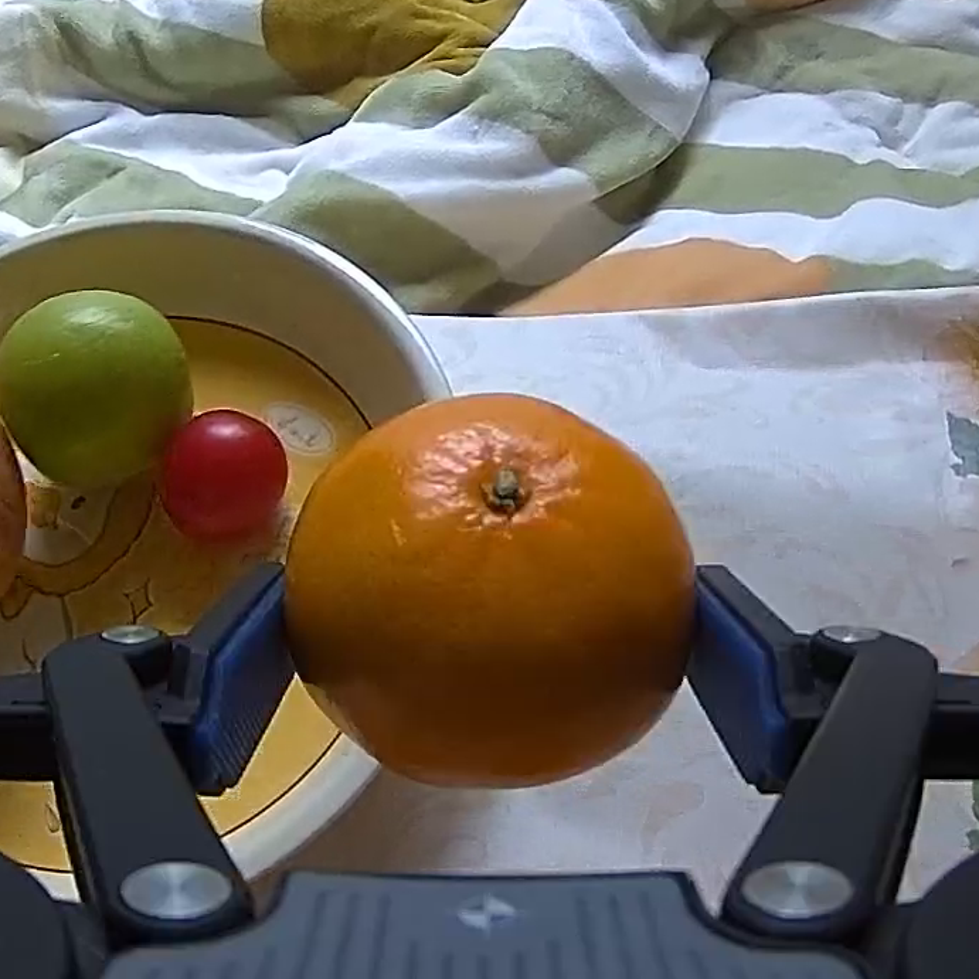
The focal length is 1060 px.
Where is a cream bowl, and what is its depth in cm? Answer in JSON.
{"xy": [377, 329], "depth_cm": 25.8}
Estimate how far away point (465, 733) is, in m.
0.110
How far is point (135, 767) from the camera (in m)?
0.072
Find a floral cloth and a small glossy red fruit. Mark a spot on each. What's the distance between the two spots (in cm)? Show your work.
Floral cloth: at (965, 485), depth: about 24.9 cm
Small glossy red fruit: at (224, 473), depth: about 24.2 cm
Offset across the image: about 18.4 cm
Depth offset = 24.9 - 24.2 = 0.7 cm
Straight-line distance = sqrt(offset across the image^2 + depth offset^2) = sqrt(18.4^2 + 0.7^2) = 18.4 cm
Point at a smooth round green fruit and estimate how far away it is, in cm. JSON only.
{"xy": [94, 388], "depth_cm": 23.7}
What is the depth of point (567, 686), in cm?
10.9
